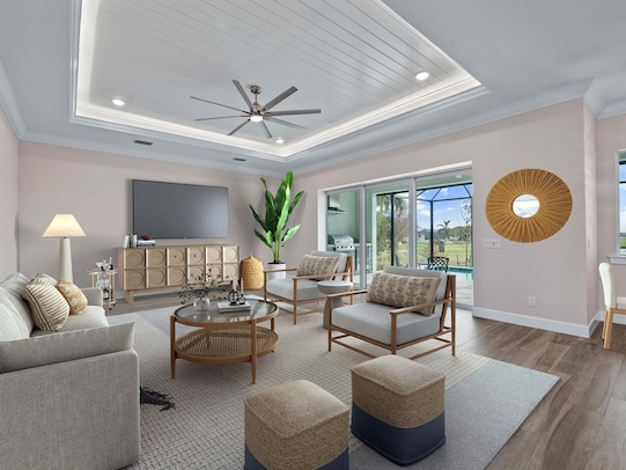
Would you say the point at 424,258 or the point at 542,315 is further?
the point at 424,258

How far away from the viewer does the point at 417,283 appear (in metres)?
2.96

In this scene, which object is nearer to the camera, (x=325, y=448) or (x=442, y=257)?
(x=325, y=448)

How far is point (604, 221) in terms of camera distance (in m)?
4.15

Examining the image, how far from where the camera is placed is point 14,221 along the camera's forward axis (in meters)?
4.12

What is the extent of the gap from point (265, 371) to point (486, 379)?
171cm

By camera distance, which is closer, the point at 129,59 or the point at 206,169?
the point at 129,59

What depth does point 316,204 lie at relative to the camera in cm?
673

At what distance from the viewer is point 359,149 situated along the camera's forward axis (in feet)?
18.7

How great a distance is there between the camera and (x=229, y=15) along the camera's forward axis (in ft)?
8.32

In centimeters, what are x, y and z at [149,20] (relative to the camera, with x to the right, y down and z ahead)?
(-134, -175, 255)

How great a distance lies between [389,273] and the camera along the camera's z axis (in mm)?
3324

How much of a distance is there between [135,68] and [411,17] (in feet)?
8.87

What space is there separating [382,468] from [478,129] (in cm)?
414

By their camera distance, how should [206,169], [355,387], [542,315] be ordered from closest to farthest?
[355,387] < [542,315] < [206,169]

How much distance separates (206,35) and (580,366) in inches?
167

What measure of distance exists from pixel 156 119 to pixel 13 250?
2.61 metres

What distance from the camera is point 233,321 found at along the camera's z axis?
2.50 metres

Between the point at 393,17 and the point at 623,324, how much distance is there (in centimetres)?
432

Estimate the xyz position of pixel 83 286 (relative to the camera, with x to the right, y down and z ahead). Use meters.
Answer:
(-3.74, 0.84, 5.02)

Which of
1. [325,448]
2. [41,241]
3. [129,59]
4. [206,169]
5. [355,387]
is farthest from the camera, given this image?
[206,169]

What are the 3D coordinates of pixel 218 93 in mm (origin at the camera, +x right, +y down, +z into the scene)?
(-1162, -1722, 3837)

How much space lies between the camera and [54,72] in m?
2.94
